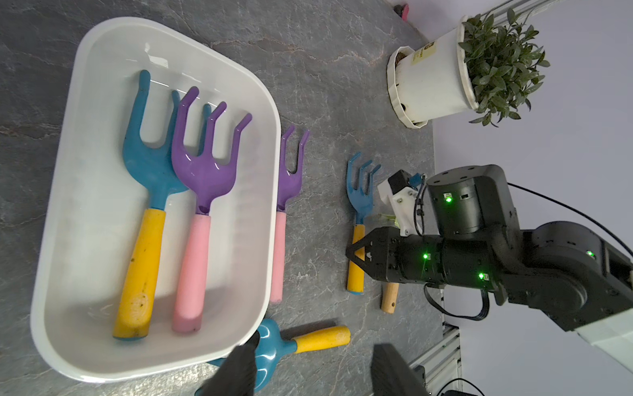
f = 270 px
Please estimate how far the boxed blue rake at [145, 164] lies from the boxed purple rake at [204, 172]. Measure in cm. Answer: about 5.0 cm
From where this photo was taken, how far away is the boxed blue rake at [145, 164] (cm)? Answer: about 23.6 cm
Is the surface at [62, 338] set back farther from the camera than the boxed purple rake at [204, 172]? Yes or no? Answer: no
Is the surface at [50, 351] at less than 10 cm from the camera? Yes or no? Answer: no
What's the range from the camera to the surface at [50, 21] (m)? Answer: about 0.214 m
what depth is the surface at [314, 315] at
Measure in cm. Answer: about 37.7 cm
